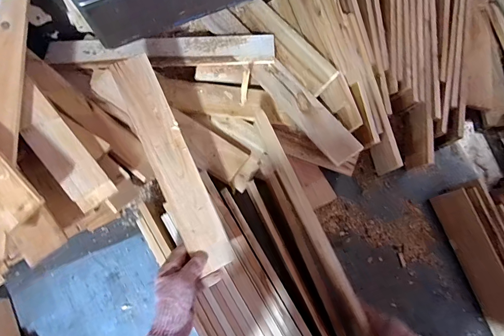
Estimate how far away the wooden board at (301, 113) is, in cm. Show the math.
Endpoints: (257, 64), (353, 158)
Real size ≈ 27.7 cm
Size in the image = √((353 - 257)² + (158 - 64)²) = 134 px
Focal length ≈ 330 px
Distance = focal length × real size / size in the image = 330 × 27.7 / 134 = 68.2 cm
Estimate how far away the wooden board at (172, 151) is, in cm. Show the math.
Endpoints: (125, 59), (218, 269)
Real size ≈ 39.0 cm
Size in the image = √((218 - 125)² + (269 - 59)²) = 230 px
Distance = focal length × real size / size in the image = 330 × 39.0 / 230 = 56.0 cm
